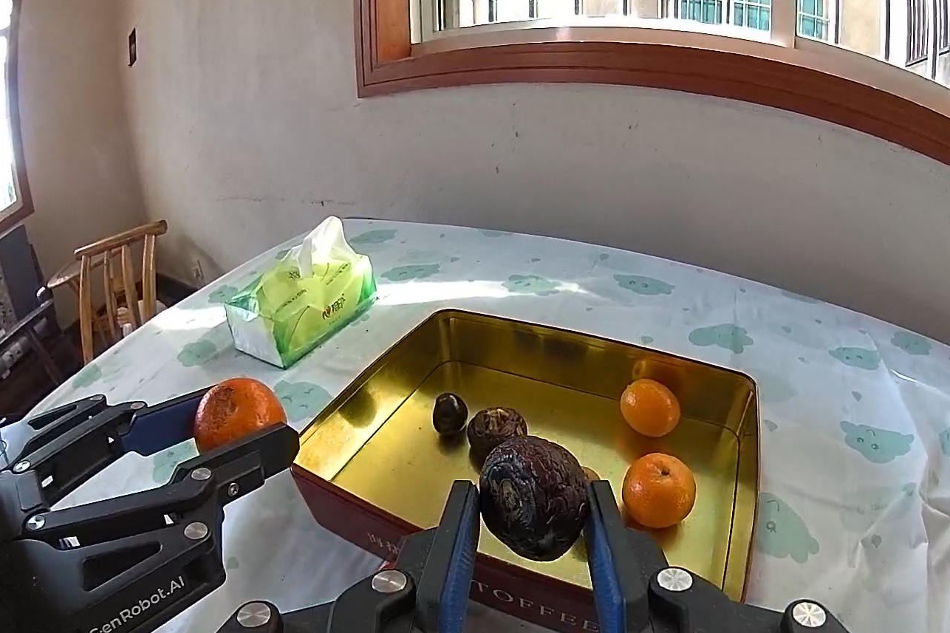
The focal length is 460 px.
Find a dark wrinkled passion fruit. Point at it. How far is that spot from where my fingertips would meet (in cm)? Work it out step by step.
Where the fingertips would meet: pixel (534, 504), depth ≈ 12.9 cm
Dark wrinkled passion fruit: pixel (494, 425), depth ≈ 27.3 cm
Ahead = object depth − fingertip depth = 27.3 − 12.9 = 14.4 cm
Right of the fingertips ≈ -2.3 cm
Down from the fingertips ≈ -0.9 cm
Straight-line distance = √(ahead² + right² + down²) = √(14.4² + (-2.3)² + (-0.9)²) = 14.6 cm
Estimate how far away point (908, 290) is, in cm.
46.9
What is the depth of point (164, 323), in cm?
44.3
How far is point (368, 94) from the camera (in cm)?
73.1
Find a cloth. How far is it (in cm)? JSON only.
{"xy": [917, 471], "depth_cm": 22.8}
